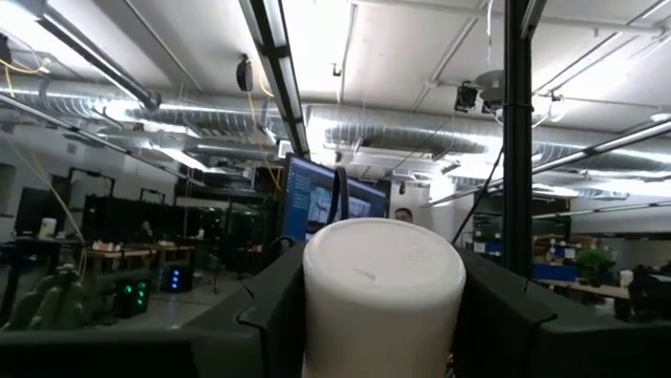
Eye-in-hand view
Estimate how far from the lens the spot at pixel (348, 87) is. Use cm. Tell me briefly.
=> It's 398.6 cm away.
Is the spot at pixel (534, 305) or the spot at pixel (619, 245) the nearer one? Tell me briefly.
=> The spot at pixel (534, 305) sits closer.
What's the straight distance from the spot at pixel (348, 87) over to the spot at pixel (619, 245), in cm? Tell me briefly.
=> Estimated: 505.7 cm.
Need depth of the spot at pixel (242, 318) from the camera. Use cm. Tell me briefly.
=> Looks like 6.1 cm.
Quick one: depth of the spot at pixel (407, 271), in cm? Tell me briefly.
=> I'd say 8.0 cm.
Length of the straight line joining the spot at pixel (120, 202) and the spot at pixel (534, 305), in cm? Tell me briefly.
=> I'd say 581.9 cm.
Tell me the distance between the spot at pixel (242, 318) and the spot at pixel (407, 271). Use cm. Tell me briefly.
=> They're about 3.8 cm apart.
